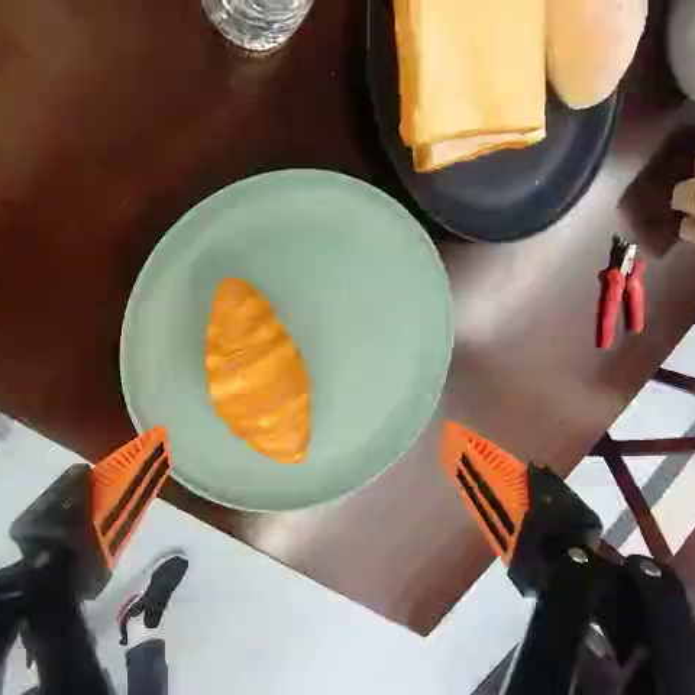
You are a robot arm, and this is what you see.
[request] With a single light equally far from each, which of the green plate at (372, 340) or the croissant would shade a bigger patch of the surface behind it?
[reply] the green plate
[request] If a tracker's offset is estimated x minus true x (rightward positive), and it put the estimate on the bun when the truth was the croissant, is the offset positive or negative?
[reply] positive
